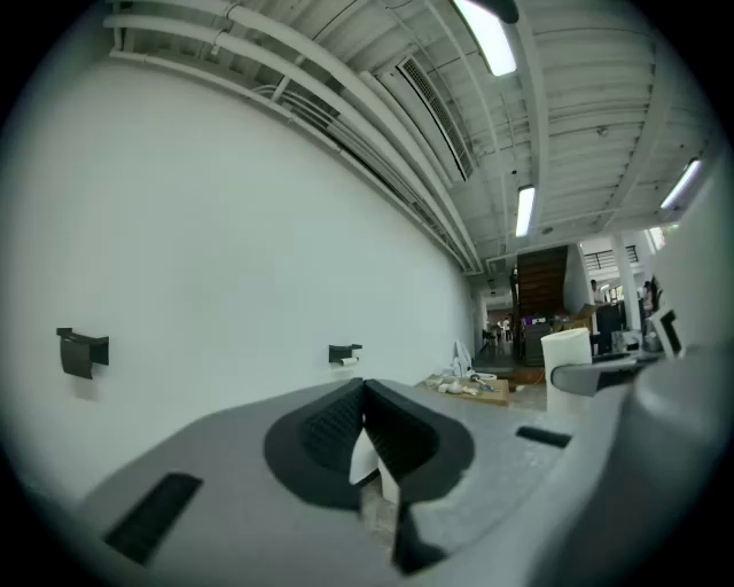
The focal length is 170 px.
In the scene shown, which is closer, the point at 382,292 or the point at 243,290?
the point at 243,290

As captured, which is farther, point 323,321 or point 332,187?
point 332,187

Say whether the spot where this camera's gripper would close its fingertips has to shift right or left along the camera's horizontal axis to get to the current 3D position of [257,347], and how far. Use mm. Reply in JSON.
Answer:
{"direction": "left", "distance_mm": 461}

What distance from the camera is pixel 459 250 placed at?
2.990 metres

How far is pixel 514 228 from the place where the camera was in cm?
246.1

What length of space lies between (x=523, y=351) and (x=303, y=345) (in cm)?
519.3

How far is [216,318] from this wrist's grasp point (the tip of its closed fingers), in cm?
71.0

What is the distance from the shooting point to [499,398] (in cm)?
99.3

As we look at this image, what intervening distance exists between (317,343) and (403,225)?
5.000 ft

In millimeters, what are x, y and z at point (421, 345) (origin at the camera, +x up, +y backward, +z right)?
(-557, -1720, 567)

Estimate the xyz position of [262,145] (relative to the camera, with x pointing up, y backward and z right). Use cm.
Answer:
(82.6, -70.0, -58.7)

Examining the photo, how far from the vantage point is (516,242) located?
2879mm

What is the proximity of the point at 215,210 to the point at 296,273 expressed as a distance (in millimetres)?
467

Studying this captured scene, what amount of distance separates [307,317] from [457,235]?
2.475 metres

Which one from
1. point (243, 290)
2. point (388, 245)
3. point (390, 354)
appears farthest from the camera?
point (388, 245)

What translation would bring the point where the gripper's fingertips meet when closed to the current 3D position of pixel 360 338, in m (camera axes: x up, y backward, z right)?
(-0.241, -0.965, -0.049)

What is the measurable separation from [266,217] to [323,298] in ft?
1.657

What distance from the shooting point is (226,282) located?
57.1cm

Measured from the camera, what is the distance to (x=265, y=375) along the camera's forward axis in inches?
24.69

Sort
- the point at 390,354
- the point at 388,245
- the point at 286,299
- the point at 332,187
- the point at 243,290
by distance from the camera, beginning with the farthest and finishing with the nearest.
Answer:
1. the point at 388,245
2. the point at 390,354
3. the point at 332,187
4. the point at 286,299
5. the point at 243,290

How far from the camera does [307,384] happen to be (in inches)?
29.84

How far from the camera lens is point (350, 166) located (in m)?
1.248

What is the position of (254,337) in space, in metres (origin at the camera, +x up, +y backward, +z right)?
(-0.186, -0.623, -0.463)

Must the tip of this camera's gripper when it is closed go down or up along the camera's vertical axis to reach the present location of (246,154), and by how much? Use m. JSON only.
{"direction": "up", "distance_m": 0.767}

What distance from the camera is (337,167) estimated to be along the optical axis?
44.73 inches

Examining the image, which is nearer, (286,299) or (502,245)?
(286,299)

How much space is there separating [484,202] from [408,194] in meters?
1.280
